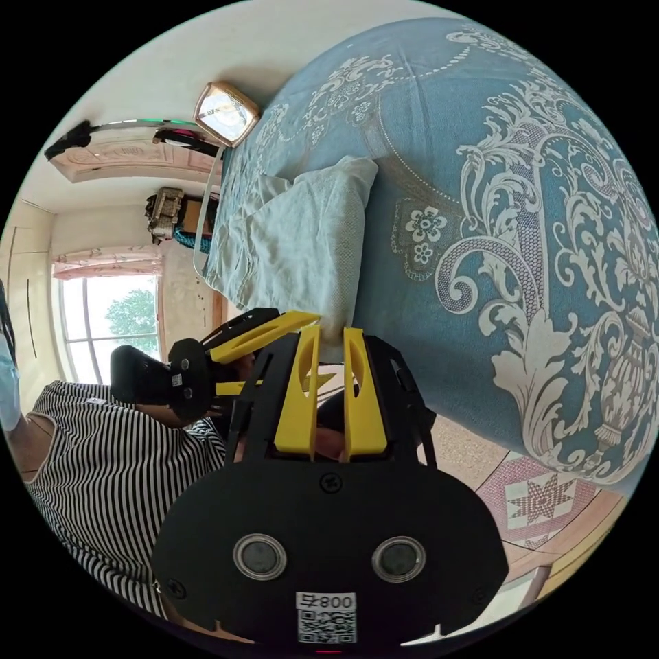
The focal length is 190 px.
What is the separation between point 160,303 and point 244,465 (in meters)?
3.763

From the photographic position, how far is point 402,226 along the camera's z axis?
7.28 inches

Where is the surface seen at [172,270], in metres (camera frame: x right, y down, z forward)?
(-2.624, -1.058, 2.423)

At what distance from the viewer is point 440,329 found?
0.165 m

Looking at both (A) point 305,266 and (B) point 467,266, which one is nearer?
(B) point 467,266

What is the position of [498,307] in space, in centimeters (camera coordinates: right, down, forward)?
(14.1, -2.3, 12.4)

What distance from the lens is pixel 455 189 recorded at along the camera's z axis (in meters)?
0.137

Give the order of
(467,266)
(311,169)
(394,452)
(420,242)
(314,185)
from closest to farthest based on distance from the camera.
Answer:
(394,452) < (467,266) < (420,242) < (314,185) < (311,169)

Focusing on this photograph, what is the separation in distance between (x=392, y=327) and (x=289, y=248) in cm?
22.5

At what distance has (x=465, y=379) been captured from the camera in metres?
0.148

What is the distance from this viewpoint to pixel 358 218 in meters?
0.197

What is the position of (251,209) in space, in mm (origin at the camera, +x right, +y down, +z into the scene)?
(-223, -349, 443)

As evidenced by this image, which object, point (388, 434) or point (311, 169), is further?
point (311, 169)

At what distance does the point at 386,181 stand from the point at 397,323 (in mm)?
182

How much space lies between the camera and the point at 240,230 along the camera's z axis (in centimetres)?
53.6

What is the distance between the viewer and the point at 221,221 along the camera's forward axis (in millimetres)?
839

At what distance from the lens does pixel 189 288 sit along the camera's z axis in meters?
2.755

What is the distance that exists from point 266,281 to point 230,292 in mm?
274

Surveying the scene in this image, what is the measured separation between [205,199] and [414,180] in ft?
4.360

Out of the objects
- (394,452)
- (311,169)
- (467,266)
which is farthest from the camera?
(311,169)

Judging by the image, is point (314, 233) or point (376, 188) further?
point (314, 233)

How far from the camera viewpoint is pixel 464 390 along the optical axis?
149 mm

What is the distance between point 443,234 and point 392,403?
174 millimetres
